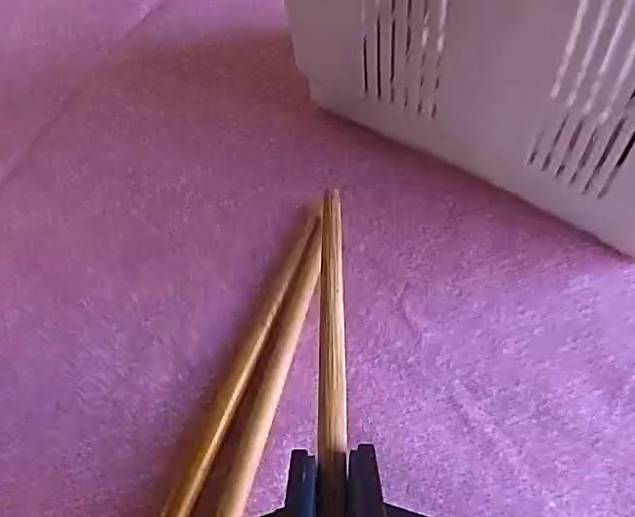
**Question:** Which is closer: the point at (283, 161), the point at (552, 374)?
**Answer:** The point at (552, 374).

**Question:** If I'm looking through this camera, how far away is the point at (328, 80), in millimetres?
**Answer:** 187 mm.

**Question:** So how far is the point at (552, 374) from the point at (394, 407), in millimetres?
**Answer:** 46 mm.

